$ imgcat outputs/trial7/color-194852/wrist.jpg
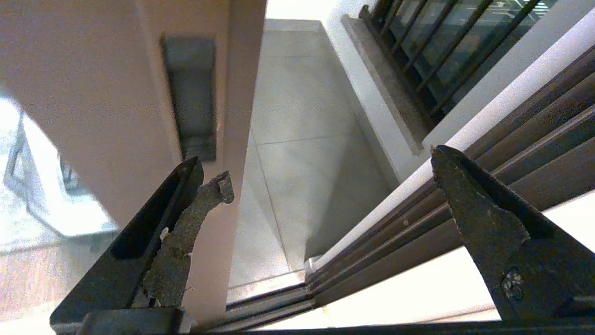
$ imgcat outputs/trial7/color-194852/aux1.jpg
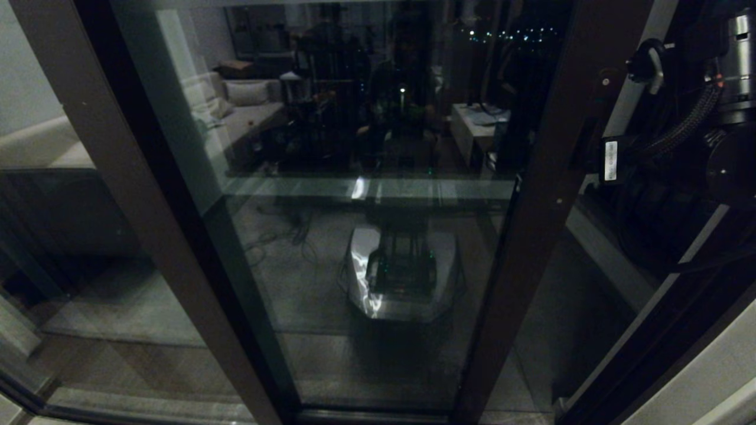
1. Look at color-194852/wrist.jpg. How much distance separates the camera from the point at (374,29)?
Roughly 1.58 m.
